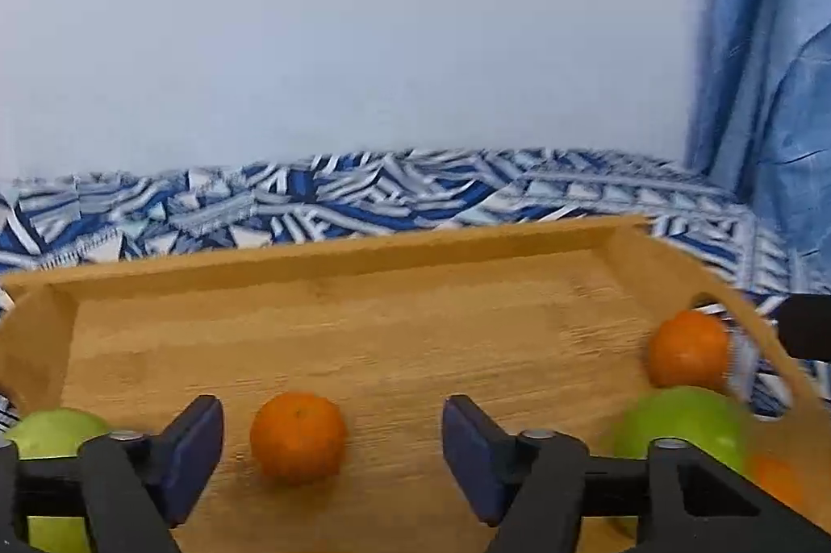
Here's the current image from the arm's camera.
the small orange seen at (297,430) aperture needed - 3.5 cm
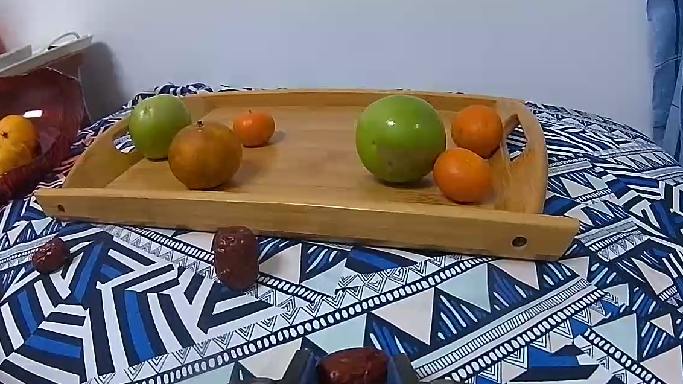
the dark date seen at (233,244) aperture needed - 2.2 cm
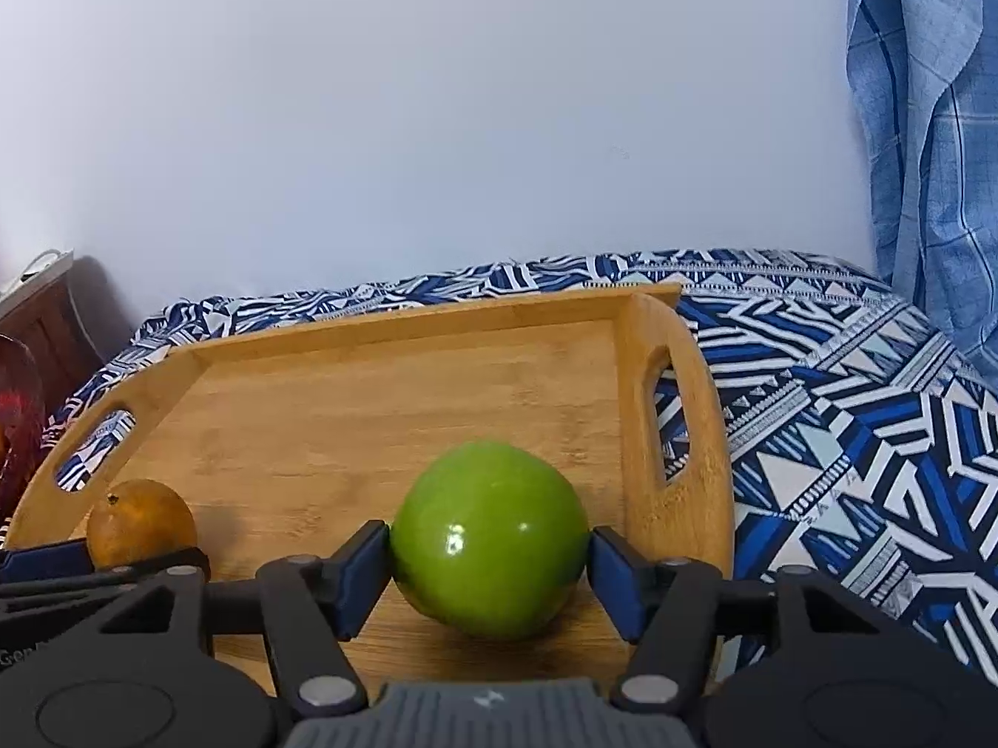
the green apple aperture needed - 4.4 cm
